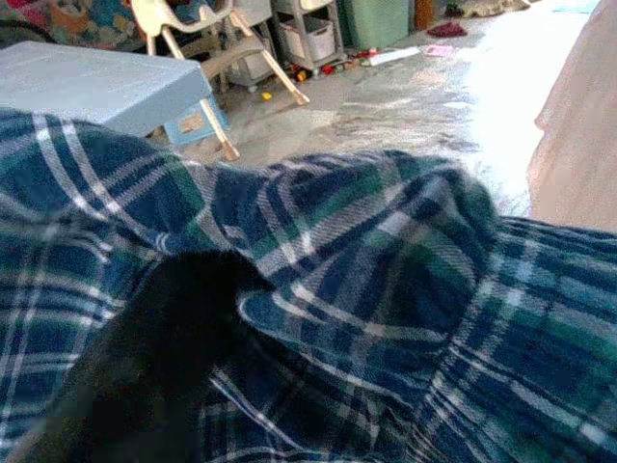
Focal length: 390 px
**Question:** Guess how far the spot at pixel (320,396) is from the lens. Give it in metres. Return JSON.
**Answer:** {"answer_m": 0.087}

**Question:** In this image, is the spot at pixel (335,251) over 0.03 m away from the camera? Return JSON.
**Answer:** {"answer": true}

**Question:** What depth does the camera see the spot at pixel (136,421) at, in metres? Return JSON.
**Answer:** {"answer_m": 0.062}

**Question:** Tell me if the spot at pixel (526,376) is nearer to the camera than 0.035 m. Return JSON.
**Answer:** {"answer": false}

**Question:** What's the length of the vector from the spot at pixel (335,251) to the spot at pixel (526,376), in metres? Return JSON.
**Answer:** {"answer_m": 0.037}

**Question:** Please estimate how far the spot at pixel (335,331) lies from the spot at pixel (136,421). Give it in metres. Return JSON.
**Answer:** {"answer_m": 0.035}

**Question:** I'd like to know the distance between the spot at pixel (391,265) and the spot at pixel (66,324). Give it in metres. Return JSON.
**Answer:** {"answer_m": 0.083}

